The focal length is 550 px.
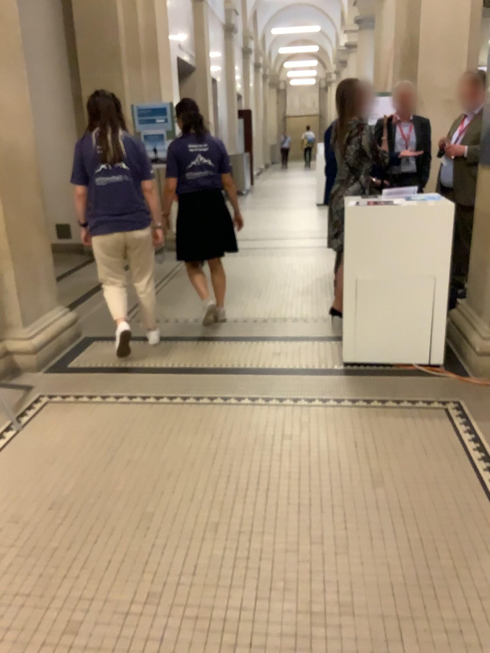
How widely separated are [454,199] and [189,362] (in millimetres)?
2618

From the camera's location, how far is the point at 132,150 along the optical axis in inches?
138

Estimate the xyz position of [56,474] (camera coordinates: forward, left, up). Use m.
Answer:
(2.43, 0.84, -0.69)

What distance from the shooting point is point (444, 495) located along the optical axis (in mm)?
2188

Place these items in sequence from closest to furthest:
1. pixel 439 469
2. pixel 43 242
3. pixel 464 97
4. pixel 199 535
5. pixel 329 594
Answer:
1. pixel 329 594
2. pixel 199 535
3. pixel 439 469
4. pixel 43 242
5. pixel 464 97

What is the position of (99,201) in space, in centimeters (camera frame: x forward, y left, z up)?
(344, 91, 74)

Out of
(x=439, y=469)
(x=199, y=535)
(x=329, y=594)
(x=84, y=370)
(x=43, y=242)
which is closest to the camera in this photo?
(x=329, y=594)

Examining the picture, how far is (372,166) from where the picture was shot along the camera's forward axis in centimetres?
401

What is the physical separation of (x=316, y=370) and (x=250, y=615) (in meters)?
1.86

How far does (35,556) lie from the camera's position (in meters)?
1.96

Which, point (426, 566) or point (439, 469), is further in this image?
point (439, 469)

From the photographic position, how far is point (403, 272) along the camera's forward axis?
10.7 ft

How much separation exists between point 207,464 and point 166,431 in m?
0.40

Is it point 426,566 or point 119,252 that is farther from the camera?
point 119,252

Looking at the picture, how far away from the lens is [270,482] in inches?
90.9

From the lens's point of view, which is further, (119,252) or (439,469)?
(119,252)

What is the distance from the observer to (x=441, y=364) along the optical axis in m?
3.39

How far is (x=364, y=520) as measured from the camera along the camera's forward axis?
6.76 ft

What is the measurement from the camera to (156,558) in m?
1.92

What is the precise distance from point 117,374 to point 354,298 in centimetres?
155

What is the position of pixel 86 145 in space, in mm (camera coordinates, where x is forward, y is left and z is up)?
(3389, 974, 1078)

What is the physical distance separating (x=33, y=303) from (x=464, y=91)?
3703mm

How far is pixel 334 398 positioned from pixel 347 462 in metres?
0.64
